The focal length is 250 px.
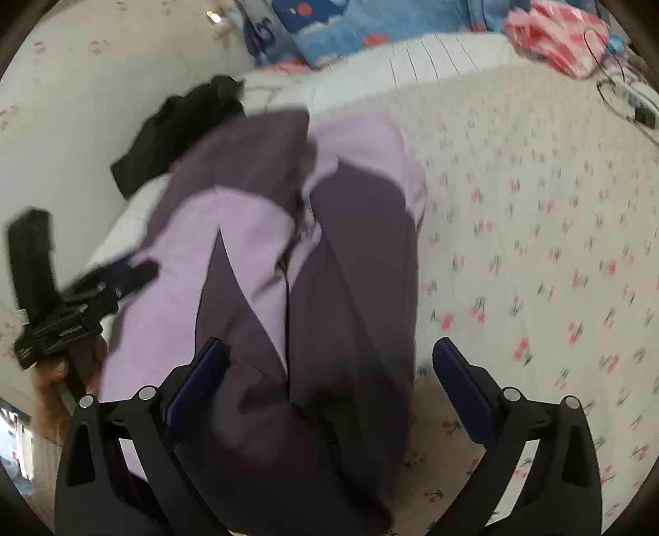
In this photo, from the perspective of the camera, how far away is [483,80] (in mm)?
314

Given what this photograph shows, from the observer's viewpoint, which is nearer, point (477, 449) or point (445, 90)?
point (477, 449)

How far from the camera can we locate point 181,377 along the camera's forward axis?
0.071m

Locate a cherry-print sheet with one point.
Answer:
(535,247)

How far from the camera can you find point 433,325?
15.0cm

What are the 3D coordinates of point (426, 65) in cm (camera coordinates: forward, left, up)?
(45.7, -25.8, 52.5)

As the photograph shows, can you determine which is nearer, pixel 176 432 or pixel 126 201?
pixel 176 432

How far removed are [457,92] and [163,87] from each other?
1236 mm

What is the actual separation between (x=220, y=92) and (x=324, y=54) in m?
0.425

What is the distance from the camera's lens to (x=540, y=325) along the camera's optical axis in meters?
0.115

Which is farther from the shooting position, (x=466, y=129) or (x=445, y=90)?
(x=445, y=90)

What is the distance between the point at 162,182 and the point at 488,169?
0.723 m

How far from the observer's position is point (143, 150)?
59.6cm

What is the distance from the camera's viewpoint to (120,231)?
1.440 feet

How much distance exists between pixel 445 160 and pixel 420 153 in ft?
0.114

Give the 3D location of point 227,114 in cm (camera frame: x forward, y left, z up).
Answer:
(65.5, 31.7, 49.5)

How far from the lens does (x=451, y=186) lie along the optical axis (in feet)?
0.676

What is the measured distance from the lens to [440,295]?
0.520 ft
